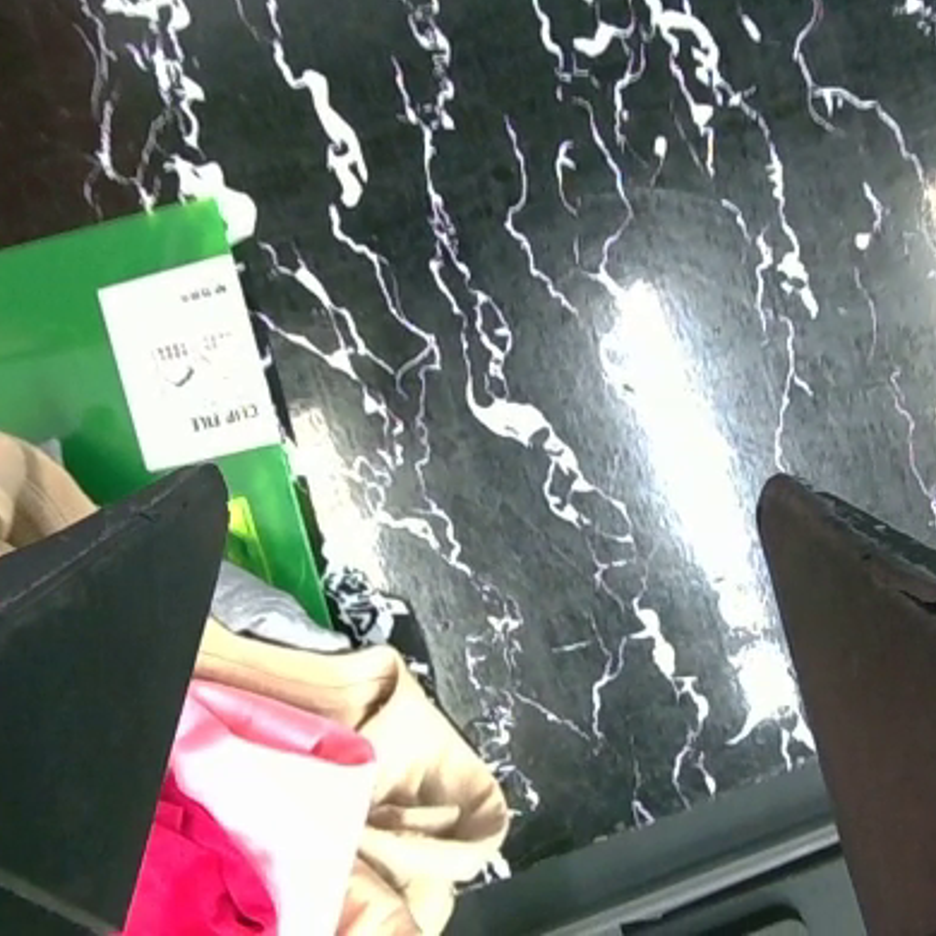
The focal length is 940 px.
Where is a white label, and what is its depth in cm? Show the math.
Location: (178, 322)
Endpoints: (123, 383), (255, 347)
Size in pixels = √((255 - 123)² + (383 - 347)²) = 137 px
Real size ≈ 5.2 cm
Distance from the camera = focal length × real size / size in pixels = 940 × 5.2 / 137 = 35.7 cm
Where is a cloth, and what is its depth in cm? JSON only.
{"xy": [200, 886], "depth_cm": 27.7}
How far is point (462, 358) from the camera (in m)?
0.366
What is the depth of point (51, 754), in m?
0.092
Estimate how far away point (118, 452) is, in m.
0.349
